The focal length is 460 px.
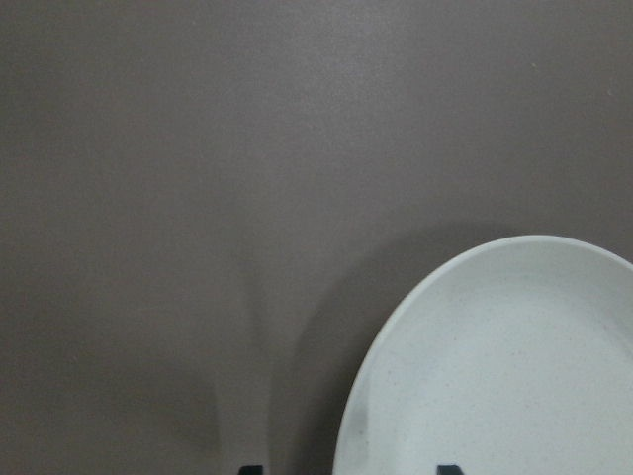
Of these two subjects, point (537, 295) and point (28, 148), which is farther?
point (537, 295)

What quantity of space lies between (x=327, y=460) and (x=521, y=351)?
0.097 m

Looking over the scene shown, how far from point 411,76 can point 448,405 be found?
0.153 metres

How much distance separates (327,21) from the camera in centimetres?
21.9

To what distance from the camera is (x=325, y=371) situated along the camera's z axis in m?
0.185

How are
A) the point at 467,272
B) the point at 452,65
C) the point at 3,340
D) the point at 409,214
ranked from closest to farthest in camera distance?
the point at 3,340
the point at 467,272
the point at 409,214
the point at 452,65

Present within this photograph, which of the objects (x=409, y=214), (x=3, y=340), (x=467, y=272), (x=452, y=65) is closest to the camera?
(x=3, y=340)

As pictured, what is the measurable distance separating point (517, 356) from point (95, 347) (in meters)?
0.173

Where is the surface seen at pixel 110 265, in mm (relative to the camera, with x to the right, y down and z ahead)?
(-77, 9, 171)

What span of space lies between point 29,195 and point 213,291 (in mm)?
75

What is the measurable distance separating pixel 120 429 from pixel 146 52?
0.485 feet

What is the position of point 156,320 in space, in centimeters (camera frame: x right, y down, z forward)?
(-6.0, 3.0, 17.2)

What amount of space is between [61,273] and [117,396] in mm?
48

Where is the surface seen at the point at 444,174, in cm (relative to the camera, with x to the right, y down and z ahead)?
(6.1, -3.1, 22.0)

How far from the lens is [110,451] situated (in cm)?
15.9

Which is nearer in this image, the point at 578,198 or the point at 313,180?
the point at 313,180

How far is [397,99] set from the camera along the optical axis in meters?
0.221

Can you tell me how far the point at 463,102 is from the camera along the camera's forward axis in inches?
9.12

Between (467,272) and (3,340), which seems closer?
(3,340)

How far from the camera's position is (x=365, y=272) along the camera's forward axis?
0.651 feet

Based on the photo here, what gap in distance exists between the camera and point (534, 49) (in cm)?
25.3

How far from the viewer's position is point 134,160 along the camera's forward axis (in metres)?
0.181

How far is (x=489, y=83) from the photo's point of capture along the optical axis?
239mm
